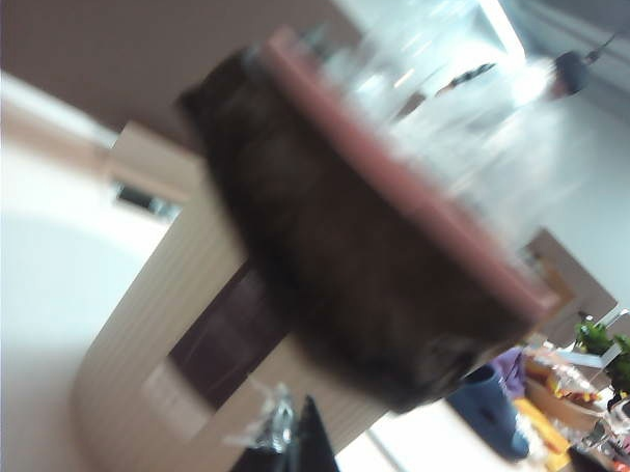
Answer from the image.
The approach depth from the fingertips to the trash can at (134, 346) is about 16 cm.
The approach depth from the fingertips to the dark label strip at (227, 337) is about 13 cm.
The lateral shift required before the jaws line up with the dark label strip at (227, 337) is 6 cm to the left.
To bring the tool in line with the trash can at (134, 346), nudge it left.
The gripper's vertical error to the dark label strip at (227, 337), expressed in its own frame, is 10 cm down.
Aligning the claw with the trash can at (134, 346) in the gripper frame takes 12 cm to the left and 13 cm down.
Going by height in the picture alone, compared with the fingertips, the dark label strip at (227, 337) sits higher.
